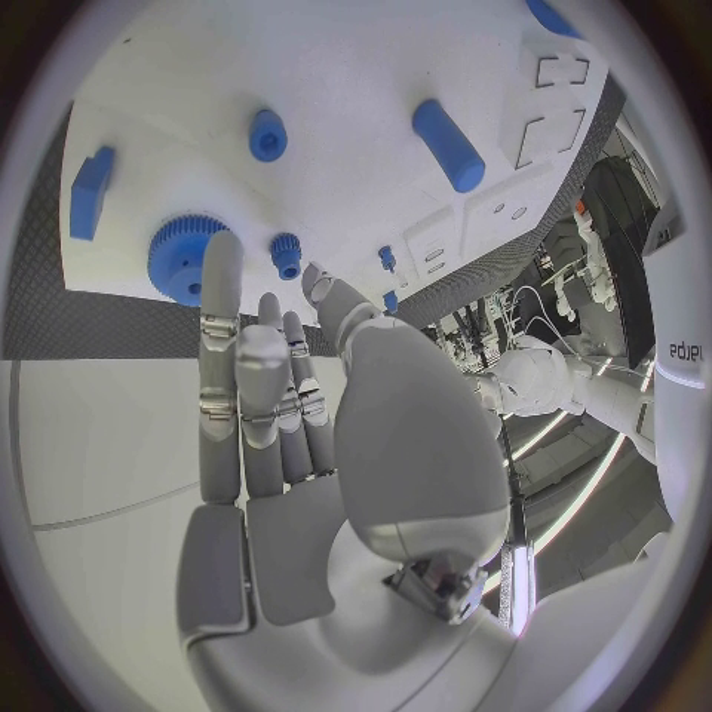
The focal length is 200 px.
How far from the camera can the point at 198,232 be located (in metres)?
0.08

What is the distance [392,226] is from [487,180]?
0.10m

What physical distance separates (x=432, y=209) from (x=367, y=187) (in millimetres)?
75

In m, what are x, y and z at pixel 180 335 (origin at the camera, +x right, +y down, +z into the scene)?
(-0.186, -0.018, 0.174)

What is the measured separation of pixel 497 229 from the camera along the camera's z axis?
7.71 inches

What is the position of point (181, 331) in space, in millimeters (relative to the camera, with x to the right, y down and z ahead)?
(-179, -21, 169)

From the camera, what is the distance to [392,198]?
4.93 inches

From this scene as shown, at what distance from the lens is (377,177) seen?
10.3 centimetres

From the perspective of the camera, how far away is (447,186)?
12.7 centimetres

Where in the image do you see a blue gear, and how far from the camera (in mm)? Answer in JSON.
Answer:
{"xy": [181, 257], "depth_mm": 82}

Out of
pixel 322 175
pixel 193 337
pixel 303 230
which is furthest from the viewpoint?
pixel 193 337

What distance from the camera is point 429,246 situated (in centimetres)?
19.2

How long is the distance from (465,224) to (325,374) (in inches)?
46.80

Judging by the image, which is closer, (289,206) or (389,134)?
(389,134)

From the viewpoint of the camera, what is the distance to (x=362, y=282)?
0.767 feet

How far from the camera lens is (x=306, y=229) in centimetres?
12.8

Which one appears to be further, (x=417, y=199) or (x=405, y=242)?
(x=405, y=242)

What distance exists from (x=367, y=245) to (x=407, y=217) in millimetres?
41
